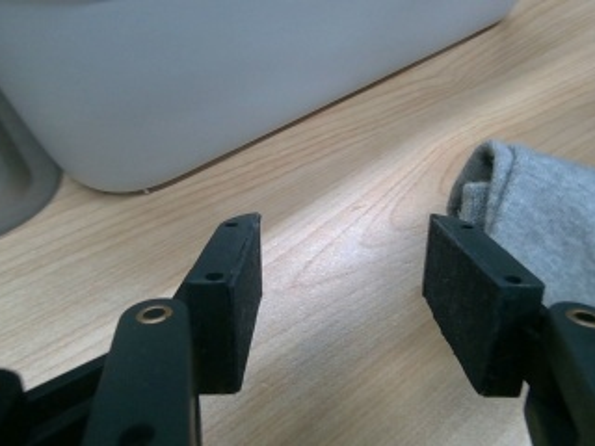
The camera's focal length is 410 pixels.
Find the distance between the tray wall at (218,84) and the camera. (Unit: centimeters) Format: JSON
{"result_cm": 14.3}

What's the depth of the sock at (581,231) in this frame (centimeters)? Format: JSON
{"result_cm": 10.7}

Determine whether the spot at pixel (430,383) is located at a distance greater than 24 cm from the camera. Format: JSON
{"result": false}

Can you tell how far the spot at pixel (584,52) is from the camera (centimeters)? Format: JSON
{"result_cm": 24.8}

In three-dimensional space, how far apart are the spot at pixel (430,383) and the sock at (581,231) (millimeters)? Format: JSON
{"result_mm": 60}

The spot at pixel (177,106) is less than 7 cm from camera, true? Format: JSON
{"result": false}

